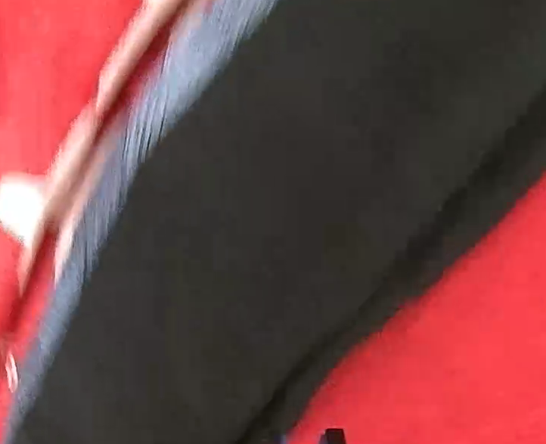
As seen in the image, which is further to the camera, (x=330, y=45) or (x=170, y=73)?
(x=170, y=73)

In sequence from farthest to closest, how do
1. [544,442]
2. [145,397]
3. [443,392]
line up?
[145,397], [443,392], [544,442]

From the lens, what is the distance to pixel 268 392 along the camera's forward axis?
0.16 meters

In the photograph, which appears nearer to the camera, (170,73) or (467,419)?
(467,419)

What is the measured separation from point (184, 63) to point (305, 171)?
96 millimetres

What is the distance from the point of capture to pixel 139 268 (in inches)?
8.83

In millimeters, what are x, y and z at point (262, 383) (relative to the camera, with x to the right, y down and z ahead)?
(-4, 58, 162)

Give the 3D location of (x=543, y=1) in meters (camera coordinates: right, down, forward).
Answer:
(0.081, -0.075, 0.118)

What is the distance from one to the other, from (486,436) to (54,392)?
0.909ft

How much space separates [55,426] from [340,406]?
0.759ft

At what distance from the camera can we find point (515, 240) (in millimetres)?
120

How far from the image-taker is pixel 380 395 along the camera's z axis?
0.14 meters

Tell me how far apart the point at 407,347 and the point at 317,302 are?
33 millimetres

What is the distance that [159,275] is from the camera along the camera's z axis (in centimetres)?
21.2

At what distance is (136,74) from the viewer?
0.983 ft

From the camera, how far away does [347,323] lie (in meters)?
0.15

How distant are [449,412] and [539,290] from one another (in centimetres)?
4.5

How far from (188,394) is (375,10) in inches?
6.76

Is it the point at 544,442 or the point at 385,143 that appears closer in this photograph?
the point at 544,442

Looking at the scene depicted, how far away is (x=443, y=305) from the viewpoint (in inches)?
5.16

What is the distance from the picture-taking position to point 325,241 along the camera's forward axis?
154 mm

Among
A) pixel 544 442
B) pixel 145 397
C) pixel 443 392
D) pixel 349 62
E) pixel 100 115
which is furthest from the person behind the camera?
pixel 100 115

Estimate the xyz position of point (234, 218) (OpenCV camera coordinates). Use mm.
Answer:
(-15, -1, 183)
